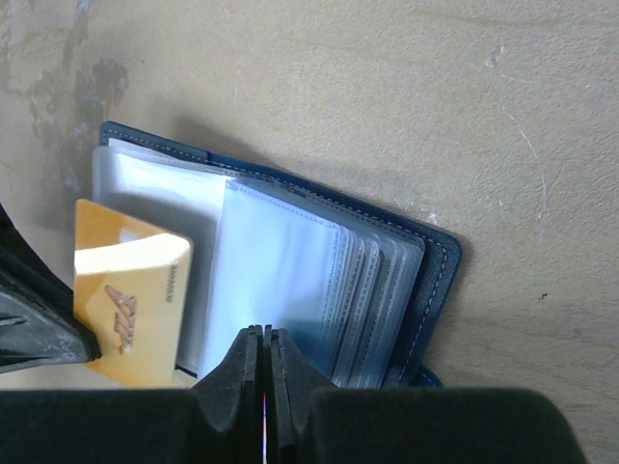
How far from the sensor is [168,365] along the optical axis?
0.610 ft

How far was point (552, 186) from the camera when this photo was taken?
0.120m

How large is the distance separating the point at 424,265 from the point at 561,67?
62 millimetres

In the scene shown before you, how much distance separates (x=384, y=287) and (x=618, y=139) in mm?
67

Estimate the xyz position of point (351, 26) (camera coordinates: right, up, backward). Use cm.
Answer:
(1.3, 6.7, -14.9)

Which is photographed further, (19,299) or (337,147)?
(19,299)

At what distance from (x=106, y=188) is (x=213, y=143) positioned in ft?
0.161

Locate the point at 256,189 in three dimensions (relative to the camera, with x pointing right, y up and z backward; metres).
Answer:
(-0.018, 0.014, -0.151)

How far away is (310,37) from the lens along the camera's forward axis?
15.9cm

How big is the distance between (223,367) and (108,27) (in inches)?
8.38

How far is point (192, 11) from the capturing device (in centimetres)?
19.3

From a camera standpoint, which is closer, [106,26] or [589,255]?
[589,255]

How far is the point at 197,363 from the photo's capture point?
0.184 m

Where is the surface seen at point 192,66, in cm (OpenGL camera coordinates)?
(-5.2, 7.3, -19.6)

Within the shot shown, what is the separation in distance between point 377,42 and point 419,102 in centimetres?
2.5

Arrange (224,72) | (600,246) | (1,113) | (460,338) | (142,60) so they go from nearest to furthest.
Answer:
(600,246) < (460,338) < (224,72) < (142,60) < (1,113)

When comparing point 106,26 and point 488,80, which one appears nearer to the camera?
point 488,80

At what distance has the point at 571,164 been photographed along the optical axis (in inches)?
4.62

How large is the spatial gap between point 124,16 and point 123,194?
0.106 metres

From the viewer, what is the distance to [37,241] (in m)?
0.315

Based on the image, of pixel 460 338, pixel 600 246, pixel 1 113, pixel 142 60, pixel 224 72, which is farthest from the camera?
pixel 1 113

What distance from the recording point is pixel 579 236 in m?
0.118

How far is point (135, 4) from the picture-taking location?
21.7 cm
